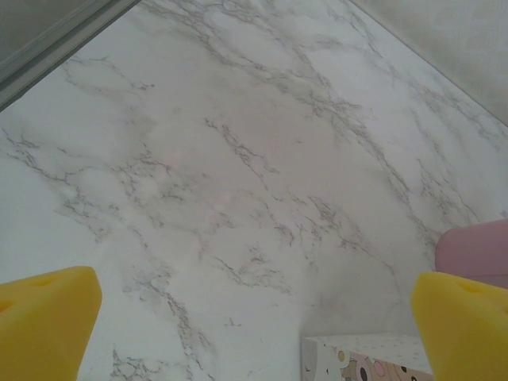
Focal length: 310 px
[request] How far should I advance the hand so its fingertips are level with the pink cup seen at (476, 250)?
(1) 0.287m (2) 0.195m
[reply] 2
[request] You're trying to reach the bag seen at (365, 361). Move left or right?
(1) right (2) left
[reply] 1
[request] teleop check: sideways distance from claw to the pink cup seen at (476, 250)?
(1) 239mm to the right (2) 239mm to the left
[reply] 1
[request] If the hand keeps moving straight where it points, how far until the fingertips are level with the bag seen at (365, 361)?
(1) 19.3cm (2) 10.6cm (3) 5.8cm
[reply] 3
